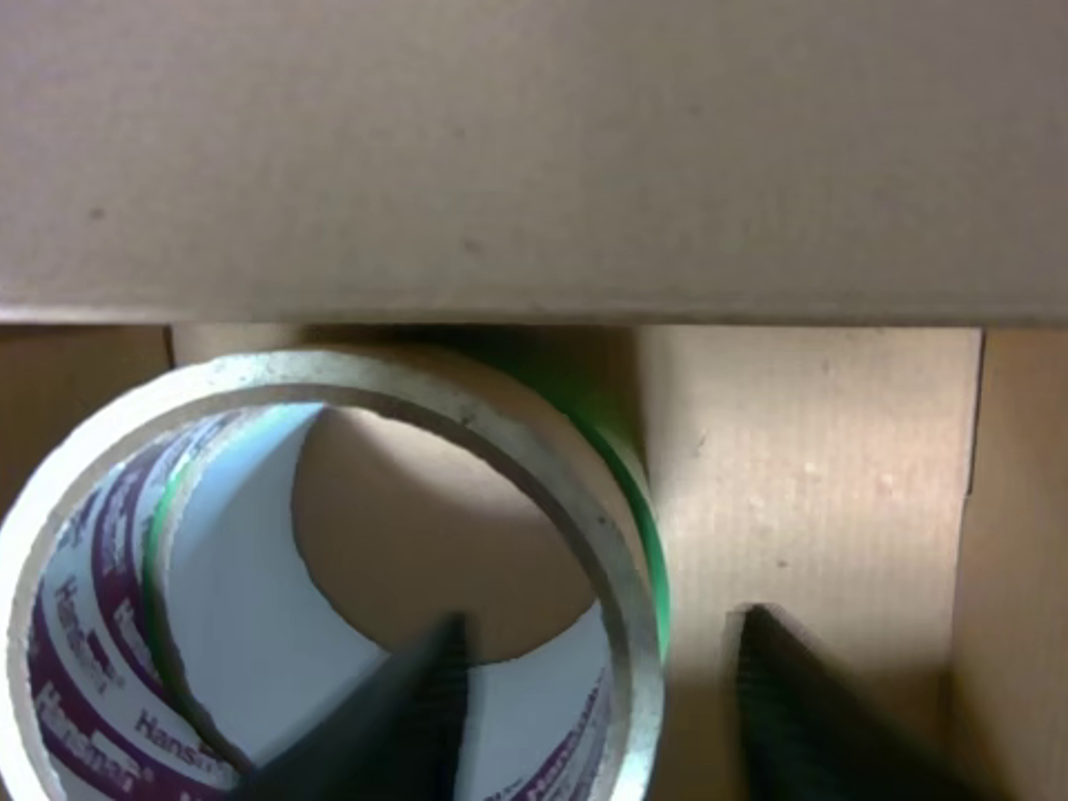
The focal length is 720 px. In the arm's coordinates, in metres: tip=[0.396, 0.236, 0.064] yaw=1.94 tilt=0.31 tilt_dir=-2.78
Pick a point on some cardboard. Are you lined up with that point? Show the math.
Cardboard: pixel (975, 163)
Spot straight below the gripper: (599, 662)
Error right in the picture ≈ 0.038 m
Error up in the picture ≈ 0.062 m
Picture right, in the arm's axes = (cos(yaw), sin(yaw)) = (cos(1.94), sin(1.94)) = (-0.361, 0.933)
Picture up, in the arm's axes = (-sin(yaw), cos(yaw)) = (-0.933, -0.361)
Move = error right · picture right + error up · picture up = 0.038 · (-0.361, 0.933) + 0.062 · (-0.933, -0.361) = (-0.072, 0.013) m
Goal = tip + move = (0.396, 0.236) + (-0.072, 0.013) = (0.324, 0.249) m
Length of the move = √((-0.072)² + 0.013²) = 0.073 m
Lined up (within 0.02 m)? 0.073 ≥ 0.02, so no
